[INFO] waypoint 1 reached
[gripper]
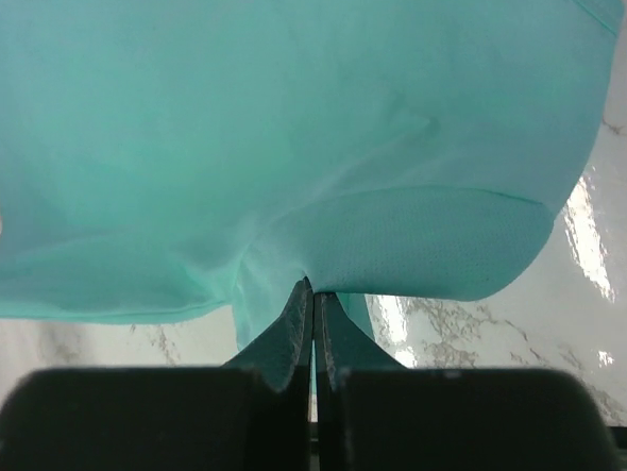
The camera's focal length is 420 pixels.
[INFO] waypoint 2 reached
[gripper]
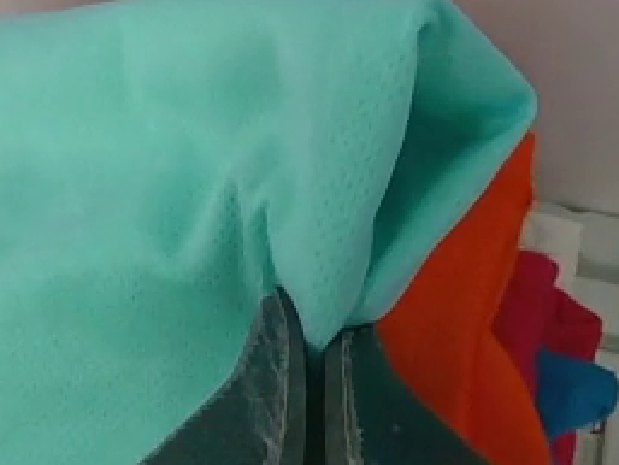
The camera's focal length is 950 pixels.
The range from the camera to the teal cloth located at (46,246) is 0.197 m.
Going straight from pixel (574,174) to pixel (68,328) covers 0.238 m.
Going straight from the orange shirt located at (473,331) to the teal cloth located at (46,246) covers 0.104 m.
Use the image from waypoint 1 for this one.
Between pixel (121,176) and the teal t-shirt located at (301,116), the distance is 0.194 m.
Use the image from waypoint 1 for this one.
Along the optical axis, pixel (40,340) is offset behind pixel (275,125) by 0.189 m.
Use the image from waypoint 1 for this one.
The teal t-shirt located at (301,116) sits 0.292 m from the camera.
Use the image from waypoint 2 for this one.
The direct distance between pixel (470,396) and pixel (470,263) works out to 0.034 m.
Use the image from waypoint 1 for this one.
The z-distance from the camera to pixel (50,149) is 0.421 m.
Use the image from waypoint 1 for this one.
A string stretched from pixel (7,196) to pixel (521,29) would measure 0.521 m.
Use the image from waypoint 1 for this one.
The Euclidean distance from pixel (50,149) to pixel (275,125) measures 0.268 m.
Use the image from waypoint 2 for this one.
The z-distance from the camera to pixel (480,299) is 0.239 m.
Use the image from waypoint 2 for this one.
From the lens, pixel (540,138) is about 0.345 m away.
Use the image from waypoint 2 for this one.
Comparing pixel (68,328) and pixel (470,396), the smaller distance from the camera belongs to pixel (68,328).
